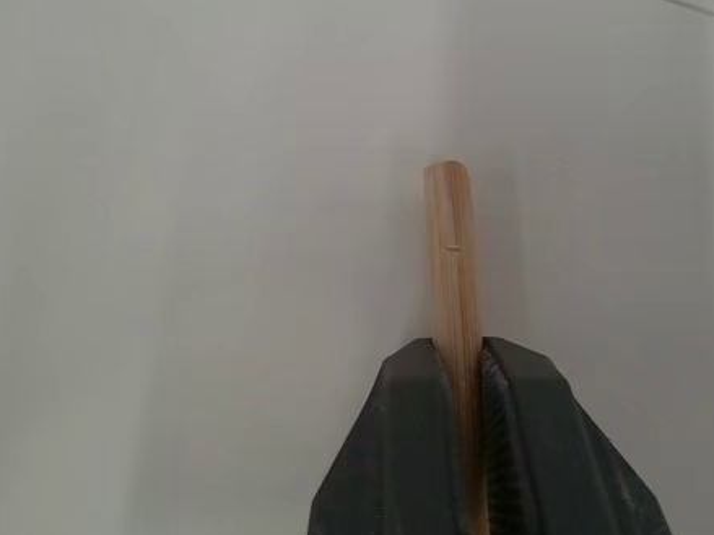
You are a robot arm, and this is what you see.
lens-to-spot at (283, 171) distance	0.114 metres
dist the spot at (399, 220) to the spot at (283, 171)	0.022 metres
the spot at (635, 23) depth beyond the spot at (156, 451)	0.029 metres
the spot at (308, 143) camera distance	0.116 metres
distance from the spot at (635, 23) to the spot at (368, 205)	0.068 metres
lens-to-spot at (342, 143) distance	0.116 metres
